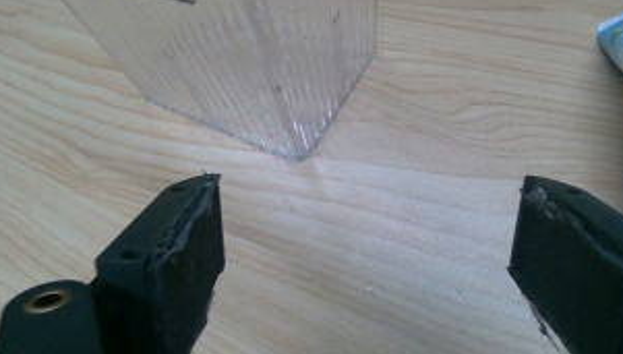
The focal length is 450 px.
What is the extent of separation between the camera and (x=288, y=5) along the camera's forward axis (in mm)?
137

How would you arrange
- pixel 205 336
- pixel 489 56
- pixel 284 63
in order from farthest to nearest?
pixel 489 56, pixel 205 336, pixel 284 63

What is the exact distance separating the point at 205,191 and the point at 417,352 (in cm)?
10.1

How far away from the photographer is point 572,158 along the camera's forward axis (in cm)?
18.1

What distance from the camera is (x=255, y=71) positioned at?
0.495 ft

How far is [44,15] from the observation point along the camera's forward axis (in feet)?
0.943

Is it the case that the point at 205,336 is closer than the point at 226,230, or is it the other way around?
the point at 205,336

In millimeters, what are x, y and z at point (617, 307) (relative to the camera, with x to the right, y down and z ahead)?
(48, 21, 68)

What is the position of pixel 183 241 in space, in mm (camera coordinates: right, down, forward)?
(-22, 11, 80)

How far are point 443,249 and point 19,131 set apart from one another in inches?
8.71

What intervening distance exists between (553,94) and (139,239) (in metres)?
0.190

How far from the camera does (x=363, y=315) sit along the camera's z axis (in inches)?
6.45

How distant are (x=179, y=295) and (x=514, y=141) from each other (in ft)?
0.528

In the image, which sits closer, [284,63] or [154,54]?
[284,63]

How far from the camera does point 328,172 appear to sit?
19.6 centimetres

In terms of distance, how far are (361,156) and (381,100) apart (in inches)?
1.26

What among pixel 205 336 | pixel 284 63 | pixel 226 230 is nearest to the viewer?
pixel 284 63

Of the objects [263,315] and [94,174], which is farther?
[94,174]

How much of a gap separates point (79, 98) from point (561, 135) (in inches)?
9.40

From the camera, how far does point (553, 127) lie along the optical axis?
190mm

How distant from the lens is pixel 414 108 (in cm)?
20.6

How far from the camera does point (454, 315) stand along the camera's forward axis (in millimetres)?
158

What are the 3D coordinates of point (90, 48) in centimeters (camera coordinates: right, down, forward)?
(-12.7, -7.4, 26.4)
